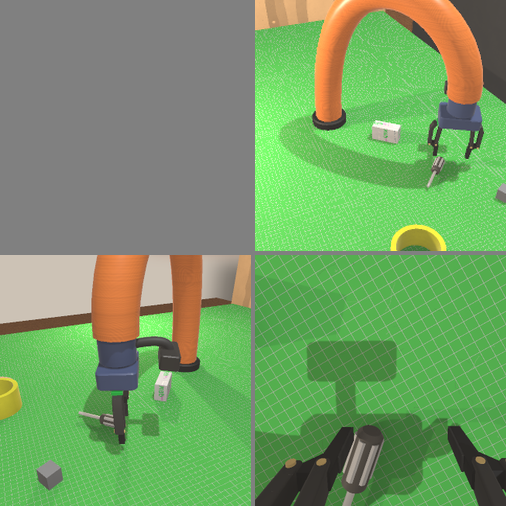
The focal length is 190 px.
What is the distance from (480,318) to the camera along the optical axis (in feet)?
0.42

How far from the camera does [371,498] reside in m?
0.18

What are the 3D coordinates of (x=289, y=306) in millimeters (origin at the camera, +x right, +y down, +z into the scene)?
(-70, -58, 147)

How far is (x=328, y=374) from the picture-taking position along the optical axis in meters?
0.16

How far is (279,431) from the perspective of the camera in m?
0.17

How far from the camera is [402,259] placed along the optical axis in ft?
0.41

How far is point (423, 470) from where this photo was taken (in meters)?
0.17

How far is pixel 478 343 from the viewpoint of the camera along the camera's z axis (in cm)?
13.4

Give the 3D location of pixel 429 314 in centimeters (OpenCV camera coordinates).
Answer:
(3.7, -5.0, 13.4)

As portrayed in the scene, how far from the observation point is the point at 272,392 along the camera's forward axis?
0.546 feet

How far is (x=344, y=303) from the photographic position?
14.0 centimetres
